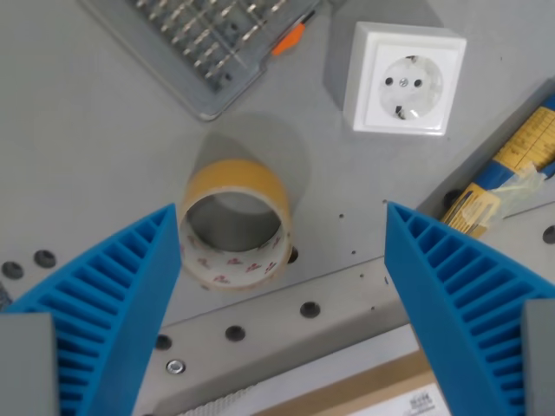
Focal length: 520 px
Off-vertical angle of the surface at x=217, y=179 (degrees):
1
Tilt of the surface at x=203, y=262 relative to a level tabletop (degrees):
88
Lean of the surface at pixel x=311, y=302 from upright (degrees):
90
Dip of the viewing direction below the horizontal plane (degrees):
64
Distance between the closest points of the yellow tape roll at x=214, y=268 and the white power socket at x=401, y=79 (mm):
68
